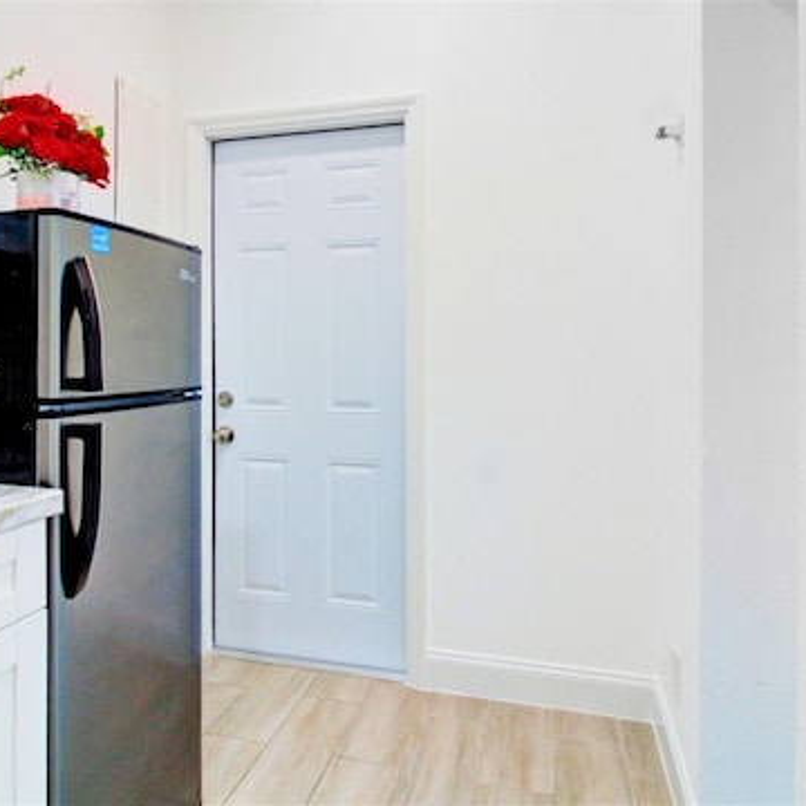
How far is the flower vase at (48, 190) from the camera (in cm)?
149.4
